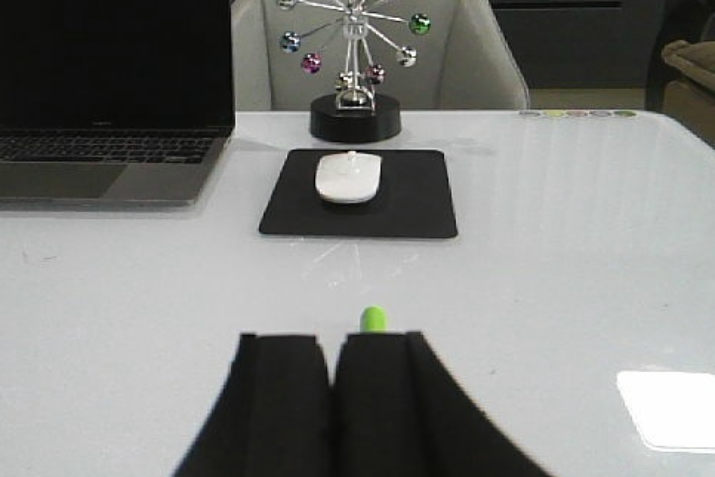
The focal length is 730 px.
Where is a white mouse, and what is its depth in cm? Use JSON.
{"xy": [350, 175], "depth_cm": 65.2}
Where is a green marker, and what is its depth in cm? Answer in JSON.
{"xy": [370, 319], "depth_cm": 45.2}
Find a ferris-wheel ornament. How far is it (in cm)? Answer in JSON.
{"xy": [353, 31], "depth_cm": 79.2}
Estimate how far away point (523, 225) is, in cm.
60.5
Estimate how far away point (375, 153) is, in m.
0.770
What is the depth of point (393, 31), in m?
1.040
